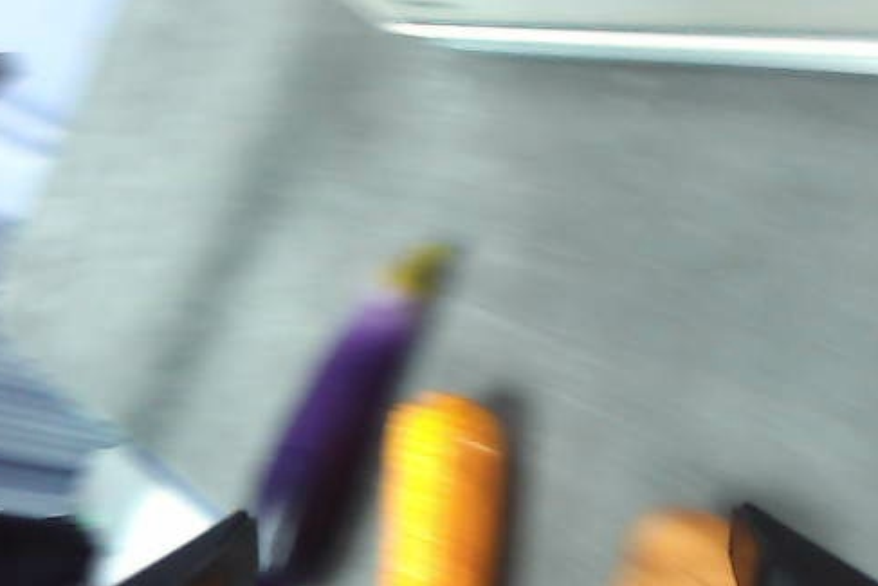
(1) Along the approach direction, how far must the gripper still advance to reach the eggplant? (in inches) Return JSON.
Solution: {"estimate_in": 10.5}
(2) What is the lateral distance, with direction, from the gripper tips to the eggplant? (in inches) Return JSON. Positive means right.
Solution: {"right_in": -3.2}
